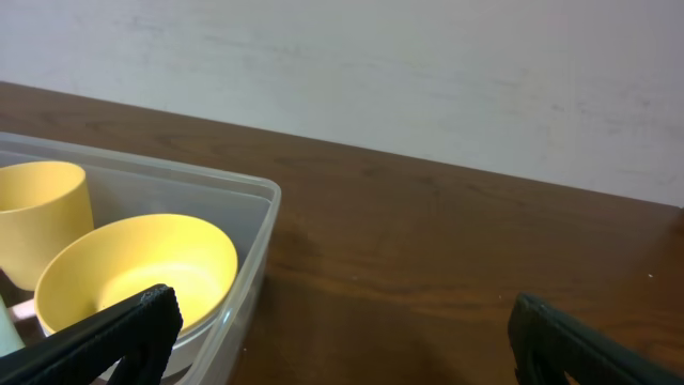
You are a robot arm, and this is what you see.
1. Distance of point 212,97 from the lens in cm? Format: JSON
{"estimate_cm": 58.8}
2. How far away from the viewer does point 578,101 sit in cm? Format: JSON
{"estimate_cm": 51.9}
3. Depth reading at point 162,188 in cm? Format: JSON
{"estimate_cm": 28.6}
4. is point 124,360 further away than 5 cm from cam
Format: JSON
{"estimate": true}
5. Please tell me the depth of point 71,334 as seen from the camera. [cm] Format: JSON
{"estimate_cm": 6.5}
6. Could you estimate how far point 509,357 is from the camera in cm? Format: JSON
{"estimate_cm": 29.0}
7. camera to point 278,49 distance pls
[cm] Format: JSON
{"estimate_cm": 53.1}
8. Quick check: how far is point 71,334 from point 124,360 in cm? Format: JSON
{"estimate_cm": 2.2}
